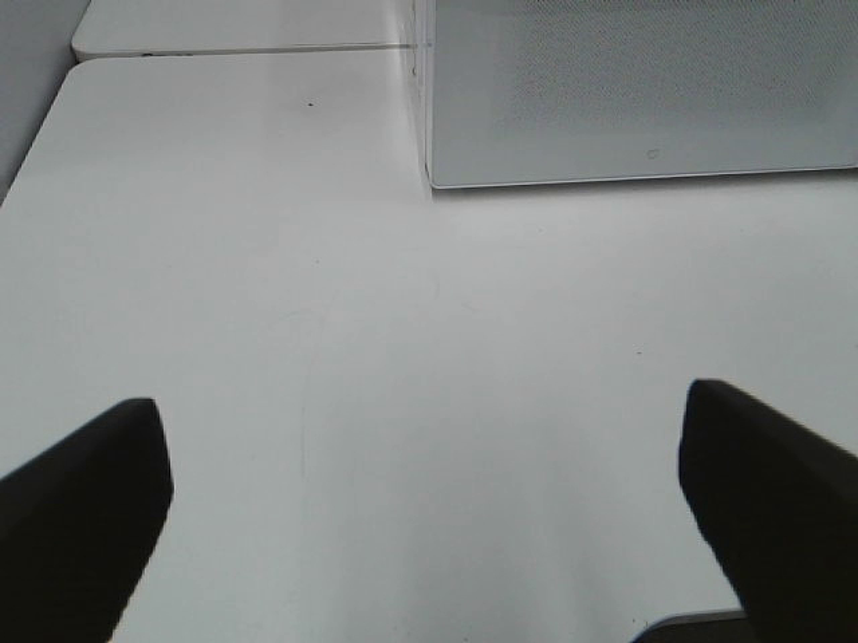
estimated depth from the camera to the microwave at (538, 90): 46.9 cm.
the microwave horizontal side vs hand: Right.
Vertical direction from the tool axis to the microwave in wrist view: Up.
